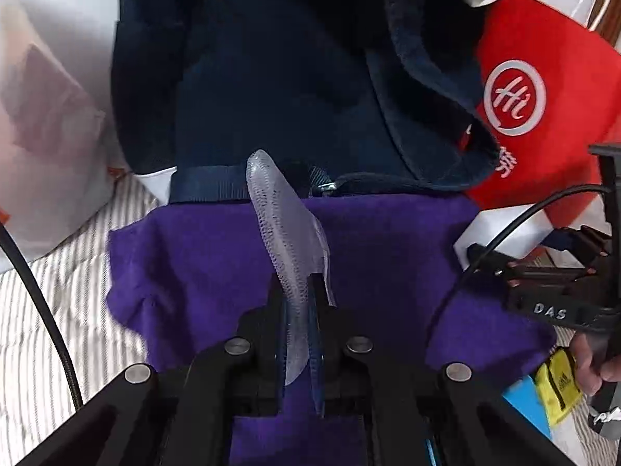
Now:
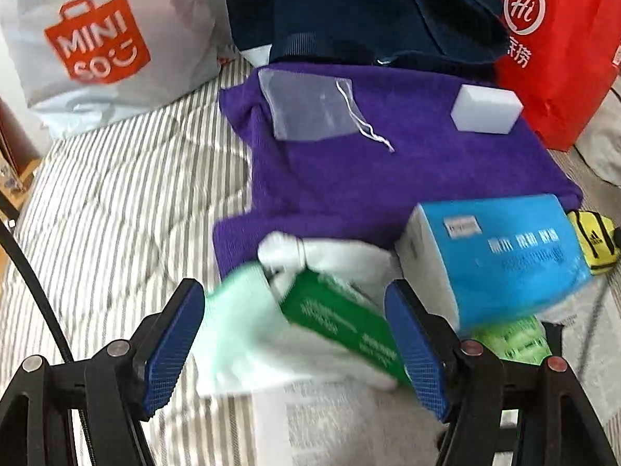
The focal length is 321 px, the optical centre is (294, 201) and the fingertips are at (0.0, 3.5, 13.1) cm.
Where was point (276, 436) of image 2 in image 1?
out of view
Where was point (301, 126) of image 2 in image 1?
[209, 310]
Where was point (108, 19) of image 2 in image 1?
out of view
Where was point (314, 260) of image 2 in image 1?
out of view
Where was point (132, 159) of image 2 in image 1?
[17, 340]
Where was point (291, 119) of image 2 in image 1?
[196, 302]
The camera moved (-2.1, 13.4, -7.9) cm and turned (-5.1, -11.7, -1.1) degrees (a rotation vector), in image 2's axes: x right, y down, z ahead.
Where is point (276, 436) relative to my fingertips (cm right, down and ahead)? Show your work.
Same point in image 1: out of view, so can't triangulate
Depth ≈ 16.0 cm
Right of the camera ≈ -1.2 cm
Down from the camera ≈ 14.6 cm
Offset = (right, down, depth) − fingertips = (-1.2, 14.6, 16.0) − (0.0, 3.5, 13.1) = (-1.2, 11.1, 2.9) cm
If I closed now, would that point be between the fingertips? no
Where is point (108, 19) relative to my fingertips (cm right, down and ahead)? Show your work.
Same point in image 1: out of view, so can't triangulate
Depth ≈ 20.7 cm
Right of the camera ≈ -16.0 cm
Down from the camera ≈ -15.6 cm
Offset = (right, down, depth) − fingertips = (-16.0, -15.6, 20.7) − (0.0, 3.5, 13.1) = (-16.0, -19.1, 7.6) cm
If I closed now, would that point be between the fingertips? no
